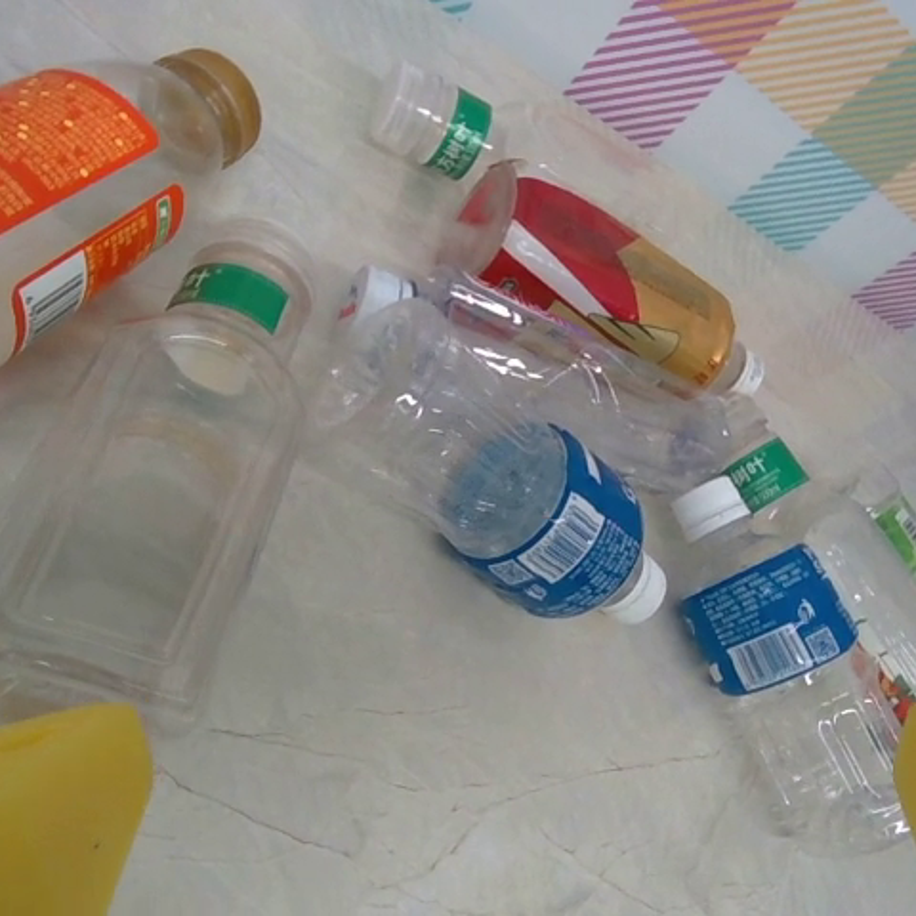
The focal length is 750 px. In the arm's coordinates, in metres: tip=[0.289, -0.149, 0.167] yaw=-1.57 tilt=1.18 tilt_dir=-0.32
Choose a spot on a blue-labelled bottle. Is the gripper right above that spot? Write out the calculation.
Blue-labelled bottle: pixel (546, 523)
Where the gripper would land: (165, 872)
Offset right in the image ≈ 0.077 m
Offset up in the image ≈ 0.101 m
Image right, in the arm's axes = (cos(yaw), sin(yaw)) = (cos(-1.57), sin(-1.57)) = (0.001, -1.000)
Image up, in the arm's axes = (-sin(yaw), cos(yaw)) = (1.000, 0.001)
Move = offset right × image right + offset up × image up = 0.077 × (0.001, -1.000) + 0.101 × (1.000, 0.001) = (0.101, -0.077) m
Goal = tip + move = (0.289, -0.149) + (0.101, -0.077) = (0.390, -0.226) m
Length of the move = √(0.101² + (-0.077)²) = 0.127 m
Lined up (within 0.02 m)? 0.127 ≥ 0.02, so no
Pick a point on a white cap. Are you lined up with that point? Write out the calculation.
White cap: pixel (714, 504)
Where the gripper would land: (165, 872)
Offset right in the image ≈ 0.182 m
Offset up in the image ≈ 0.152 m
Image right, in the arm's axes = (cos(yaw), sin(yaw)) = (cos(-1.57), sin(-1.57)) = (0.001, -1.000)
Image up, in the arm's axes = (-sin(yaw), cos(yaw)) = (1.000, 0.001)
Move = offset right × image right + offset up × image up = 0.182 × (0.001, -1.000) + 0.152 × (1.000, 0.001) = (0.152, -0.182) m
Goal = tip + move = (0.289, -0.149) + (0.152, -0.182) = (0.441, -0.331) m
Length of the move = √(0.152² + (-0.182)²) = 0.237 m
Lined up (within 0.02 m)? 0.237 ≥ 0.02, so no
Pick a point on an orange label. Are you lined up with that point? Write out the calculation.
Orange label: pixel (2, 153)
Where the gripper would land: (165, 872)
Offset right in the image ≈ -0.096 m
Offset up in the image ≈ 0.143 m
Image right, in the arm's axes = (cos(yaw), sin(yaw)) = (cos(-1.57), sin(-1.57)) = (0.001, -1.000)
Image up, in the arm's axes = (-sin(yaw), cos(yaw)) = (1.000, 0.001)
Move = offset right × image right + offset up × image up = -0.096 × (0.001, -1.000) + 0.143 × (1.000, 0.001) = (0.143, 0.096) m
Goal = tip + move = (0.289, -0.149) + (0.143, 0.096) = (0.432, -0.053) m
Length of the move = √(0.143² + 0.096²) = 0.172 m
Lined up (within 0.02 m)? 0.172 ≥ 0.02, so no
